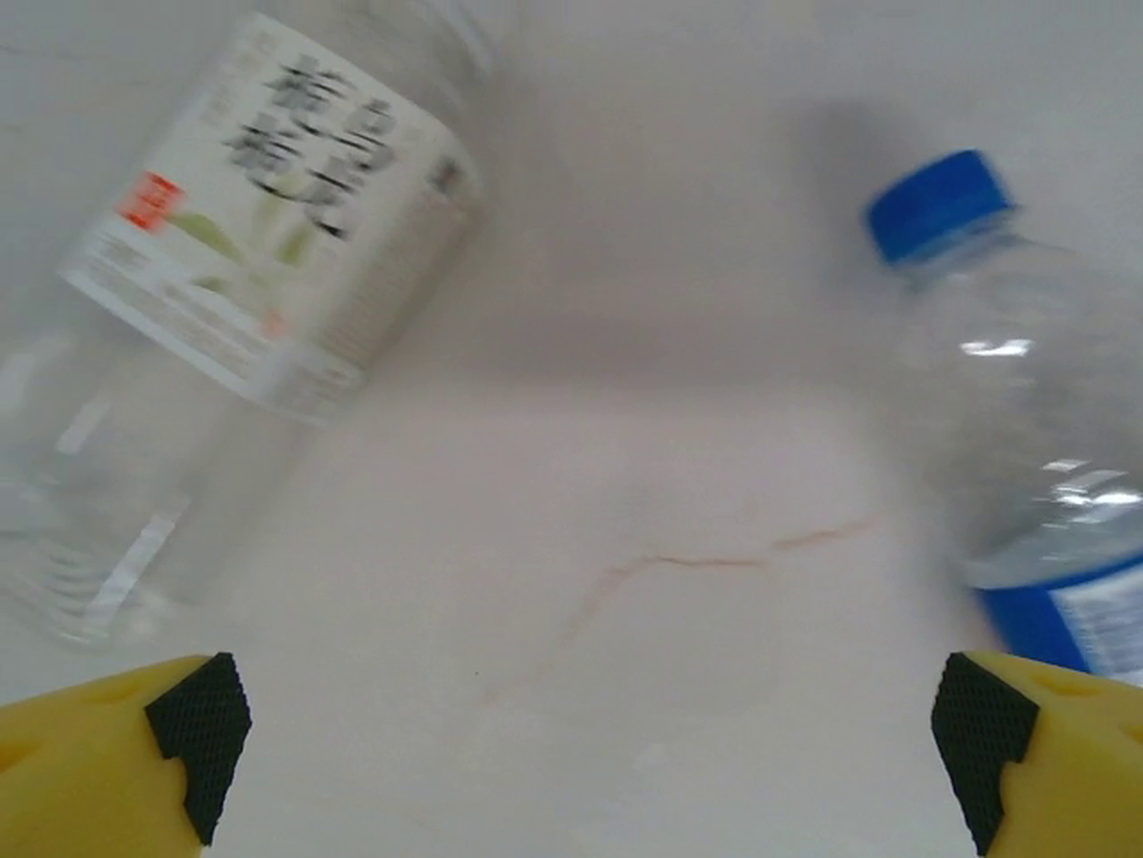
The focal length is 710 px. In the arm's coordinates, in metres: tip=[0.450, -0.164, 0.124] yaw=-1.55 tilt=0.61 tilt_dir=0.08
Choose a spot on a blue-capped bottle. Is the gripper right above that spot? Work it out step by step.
Blue-capped bottle: at (1022, 347)
Going straight down, the gripper lands at: (601, 613)
Offset right in the picture ≈ 0.096 m
Offset up in the picture ≈ 0.060 m
Picture right, in the arm's axes = (cos(yaw), sin(yaw)) = (cos(-1.55), sin(-1.55)) = (0.021, -1.000)
Picture up, in the arm's axes = (-sin(yaw), cos(yaw)) = (1.000, 0.021)
Move = offset right × picture right + offset up × picture up = 0.096 × (0.021, -1.000) + 0.060 × (1.000, 0.021) = (0.062, -0.095) m
New position = tip + move = (0.450, -0.164) + (0.062, -0.095) = (0.512, -0.259) m
Length of the move = √(0.062² + (-0.095)²) = 0.113 m
Lined up (within 0.02 m)? 0.113 ≥ 0.02, so no
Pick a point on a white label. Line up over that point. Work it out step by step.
White label: at (272, 240)
Going straight down, the gripper lands at: (601, 613)
Offset right in the picture ≈ -0.072 m
Offset up in the picture ≈ 0.090 m
Picture right, in the arm's axes = (cos(yaw), sin(yaw)) = (cos(-1.55), sin(-1.55)) = (0.021, -1.000)
Picture up, in the arm's axes = (-sin(yaw), cos(yaw)) = (1.000, 0.021)
Move = offset right × picture right + offset up × picture up = -0.072 × (0.021, -1.000) + 0.090 × (1.000, 0.021) = (0.088, 0.074) m
New position = tip + move = (0.450, -0.164) + (0.088, 0.074) = (0.538, -0.090) m
Length of the move = √(0.088² + 0.074²) = 0.115 m
Lined up to begin with (within 0.02 m)? 0.115 ≥ 0.02, so no
